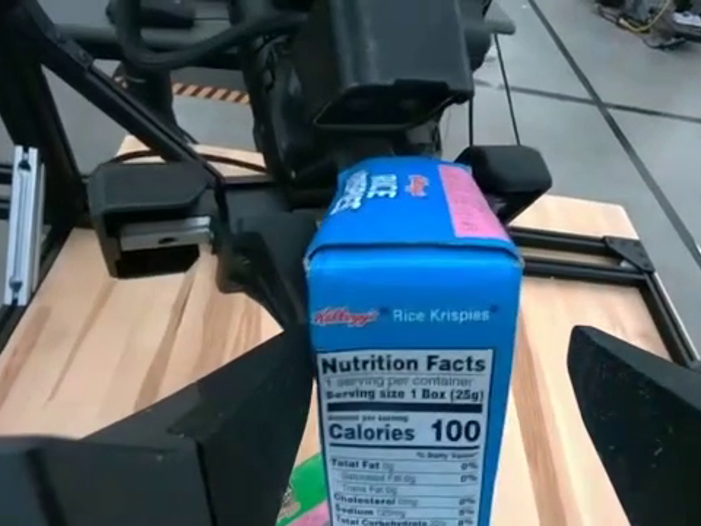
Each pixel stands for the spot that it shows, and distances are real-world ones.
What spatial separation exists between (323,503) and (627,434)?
9.76 inches

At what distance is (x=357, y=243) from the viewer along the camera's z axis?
0.309 ft

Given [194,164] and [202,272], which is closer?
[194,164]

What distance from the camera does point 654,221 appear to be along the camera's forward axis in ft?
6.93

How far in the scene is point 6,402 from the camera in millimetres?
426

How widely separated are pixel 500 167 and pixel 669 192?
8.611 feet

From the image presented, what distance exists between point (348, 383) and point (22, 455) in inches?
2.71

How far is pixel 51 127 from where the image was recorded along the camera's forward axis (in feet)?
1.53

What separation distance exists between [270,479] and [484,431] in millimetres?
47

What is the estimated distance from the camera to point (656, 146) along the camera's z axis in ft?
8.42

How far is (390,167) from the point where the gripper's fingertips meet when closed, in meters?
0.06

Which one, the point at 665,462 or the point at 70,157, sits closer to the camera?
the point at 665,462

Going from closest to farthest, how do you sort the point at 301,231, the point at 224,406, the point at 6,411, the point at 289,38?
the point at 224,406 < the point at 301,231 < the point at 289,38 < the point at 6,411

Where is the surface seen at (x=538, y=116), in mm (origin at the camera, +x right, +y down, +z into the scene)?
(1053, -822, 2551)

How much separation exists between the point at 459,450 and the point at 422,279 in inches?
1.73

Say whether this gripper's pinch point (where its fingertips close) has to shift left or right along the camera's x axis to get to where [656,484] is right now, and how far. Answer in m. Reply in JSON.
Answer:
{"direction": "right", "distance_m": 0.028}

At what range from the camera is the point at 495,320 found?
0.09 meters

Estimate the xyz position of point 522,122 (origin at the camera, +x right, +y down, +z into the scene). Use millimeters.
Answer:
(934, -765, 2482)

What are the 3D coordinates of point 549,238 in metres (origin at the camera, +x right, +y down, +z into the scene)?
(0.275, -0.033, 0.627)

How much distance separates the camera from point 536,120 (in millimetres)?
2522

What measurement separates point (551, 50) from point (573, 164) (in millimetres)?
1377

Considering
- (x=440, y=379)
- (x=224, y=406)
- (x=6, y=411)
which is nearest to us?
(x=224, y=406)

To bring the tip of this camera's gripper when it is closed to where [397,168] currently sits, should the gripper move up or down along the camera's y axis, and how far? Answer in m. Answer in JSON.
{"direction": "up", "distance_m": 0.047}

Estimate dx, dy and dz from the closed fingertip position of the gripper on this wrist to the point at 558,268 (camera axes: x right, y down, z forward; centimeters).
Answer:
(25.5, -1.2, 49.5)

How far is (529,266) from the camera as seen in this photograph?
59.8cm

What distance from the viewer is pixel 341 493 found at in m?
0.12

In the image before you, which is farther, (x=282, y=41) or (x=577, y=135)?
(x=577, y=135)
